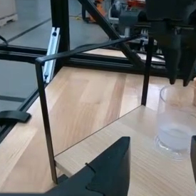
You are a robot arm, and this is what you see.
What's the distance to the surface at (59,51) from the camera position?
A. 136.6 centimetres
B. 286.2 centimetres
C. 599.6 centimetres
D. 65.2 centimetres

D.

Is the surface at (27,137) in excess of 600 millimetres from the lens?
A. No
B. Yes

A.

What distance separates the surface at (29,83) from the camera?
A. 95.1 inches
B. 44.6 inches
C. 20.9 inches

A.

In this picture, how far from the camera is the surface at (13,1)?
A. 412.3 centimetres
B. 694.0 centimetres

A.

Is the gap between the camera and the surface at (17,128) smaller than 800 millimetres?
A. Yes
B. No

A.

